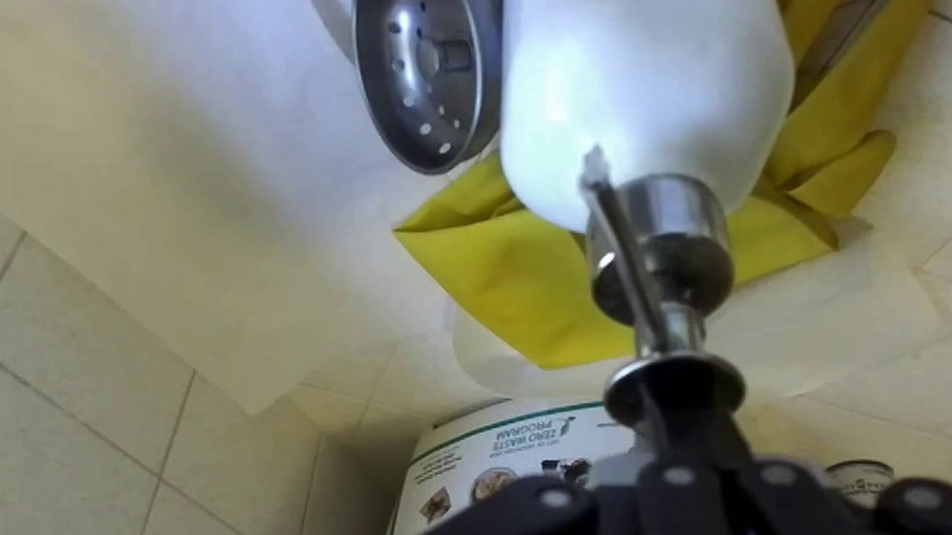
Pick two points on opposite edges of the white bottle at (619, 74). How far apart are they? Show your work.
Physical span ≈ 6.7 cm
Edge pixels: (505, 74), (792, 74)
Apparent span = 792 − 505 = 287 px
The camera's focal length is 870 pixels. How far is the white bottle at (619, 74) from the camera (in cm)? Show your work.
Distance = focal length × physical span / apparent span = 870 × 6.7 / 287 = 20.3 cm
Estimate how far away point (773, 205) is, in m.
0.33
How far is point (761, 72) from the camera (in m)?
0.20
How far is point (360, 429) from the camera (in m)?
0.55
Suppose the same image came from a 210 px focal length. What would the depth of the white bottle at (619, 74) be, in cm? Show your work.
Distance = focal length × physical span / apparent span = 210 × 6.7 / 287 = 4.9 cm
